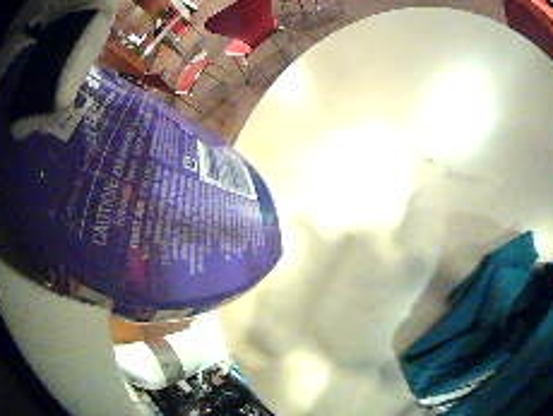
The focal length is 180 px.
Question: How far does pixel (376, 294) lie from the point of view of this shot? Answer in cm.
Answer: That's 17.9 cm.

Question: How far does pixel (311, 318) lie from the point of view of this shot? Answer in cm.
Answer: That's 21.1 cm.

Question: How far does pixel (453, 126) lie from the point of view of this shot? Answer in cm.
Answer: That's 14.7 cm.

